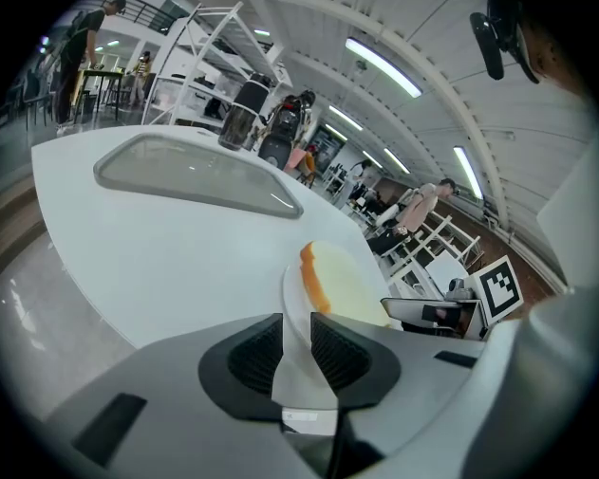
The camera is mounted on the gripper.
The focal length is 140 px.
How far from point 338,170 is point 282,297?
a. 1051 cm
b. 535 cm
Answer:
b
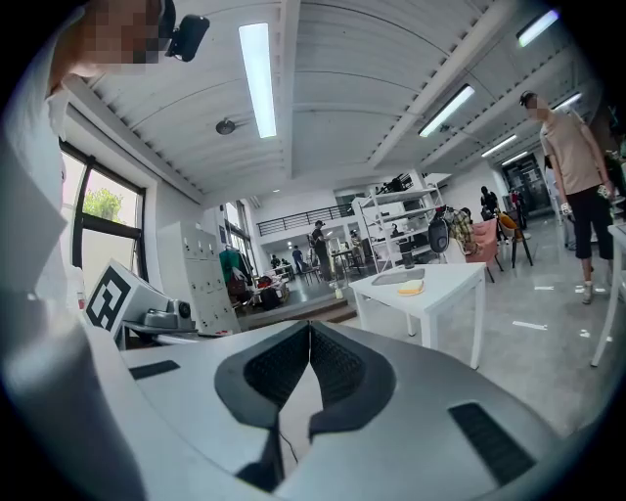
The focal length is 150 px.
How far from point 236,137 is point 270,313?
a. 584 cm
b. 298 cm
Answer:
b
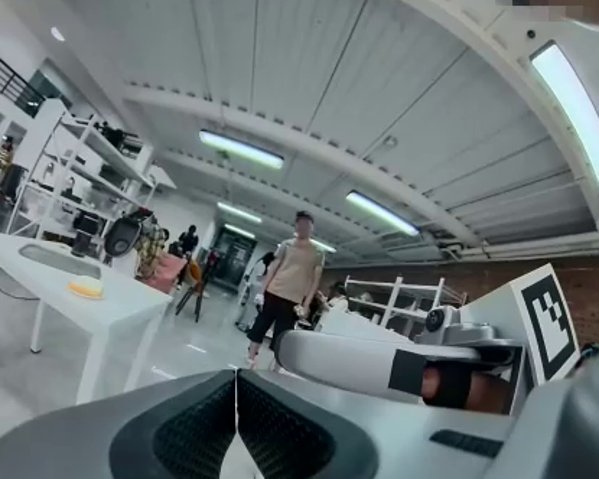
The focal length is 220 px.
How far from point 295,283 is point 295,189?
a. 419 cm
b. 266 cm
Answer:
b
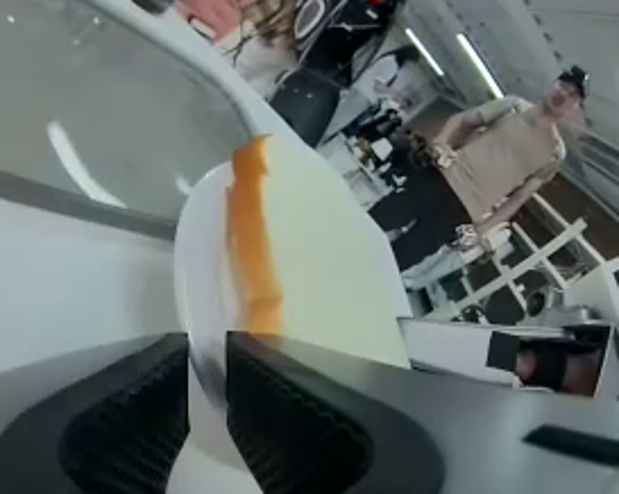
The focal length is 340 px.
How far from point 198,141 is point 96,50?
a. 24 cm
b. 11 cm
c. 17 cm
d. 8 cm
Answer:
b
